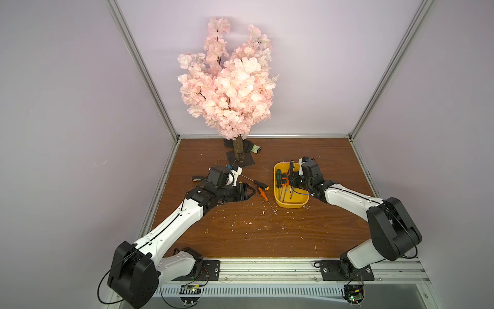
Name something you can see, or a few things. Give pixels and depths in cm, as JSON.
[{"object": "dark metal tree base plate", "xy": [247, 160], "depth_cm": 111.3}, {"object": "pink artificial blossom tree", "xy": [232, 89], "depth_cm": 62.3}, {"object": "black green work glove", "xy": [248, 146], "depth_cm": 115.5}, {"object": "black screwdriver yellow cap", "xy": [266, 188], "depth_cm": 96.6}]
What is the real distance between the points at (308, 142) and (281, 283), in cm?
79.2
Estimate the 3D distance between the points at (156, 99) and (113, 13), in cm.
39.0
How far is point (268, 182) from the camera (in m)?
1.012
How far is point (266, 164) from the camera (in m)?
1.103
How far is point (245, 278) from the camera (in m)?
0.740
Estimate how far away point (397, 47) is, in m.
0.838
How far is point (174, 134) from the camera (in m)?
1.238
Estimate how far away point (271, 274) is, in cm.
74.3
